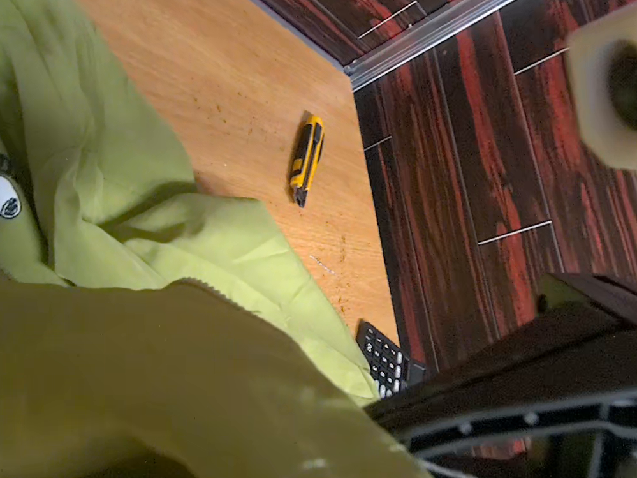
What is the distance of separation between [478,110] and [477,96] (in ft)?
0.07

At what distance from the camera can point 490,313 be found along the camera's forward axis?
2.123 ft

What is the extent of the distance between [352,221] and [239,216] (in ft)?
1.02

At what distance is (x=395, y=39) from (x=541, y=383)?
772mm

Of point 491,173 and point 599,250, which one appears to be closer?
point 599,250

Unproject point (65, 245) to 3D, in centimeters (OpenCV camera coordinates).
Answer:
(-14.7, 0.5, 26.5)

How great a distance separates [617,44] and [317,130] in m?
0.54

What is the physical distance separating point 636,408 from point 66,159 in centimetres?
29.6

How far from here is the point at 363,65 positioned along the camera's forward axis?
81.3 centimetres

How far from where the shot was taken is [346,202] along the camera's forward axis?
2.188 ft

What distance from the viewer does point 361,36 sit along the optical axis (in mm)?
768

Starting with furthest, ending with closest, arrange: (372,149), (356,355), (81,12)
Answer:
(372,149) → (356,355) → (81,12)

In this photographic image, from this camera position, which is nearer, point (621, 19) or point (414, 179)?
point (621, 19)

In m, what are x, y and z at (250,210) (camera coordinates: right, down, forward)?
(-0.058, -0.022, 0.392)

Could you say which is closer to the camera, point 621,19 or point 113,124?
point 621,19

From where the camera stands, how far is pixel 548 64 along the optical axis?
25.28 inches

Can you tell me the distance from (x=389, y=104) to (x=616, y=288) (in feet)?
2.35

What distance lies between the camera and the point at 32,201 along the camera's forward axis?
0.28m

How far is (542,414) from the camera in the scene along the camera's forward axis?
0.09 m

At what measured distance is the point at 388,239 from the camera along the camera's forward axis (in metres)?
0.77

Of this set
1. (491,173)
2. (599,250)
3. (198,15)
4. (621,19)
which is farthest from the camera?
(491,173)

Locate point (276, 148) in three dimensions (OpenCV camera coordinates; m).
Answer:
(-0.050, -0.106, 0.564)

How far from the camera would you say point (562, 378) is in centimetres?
9.6
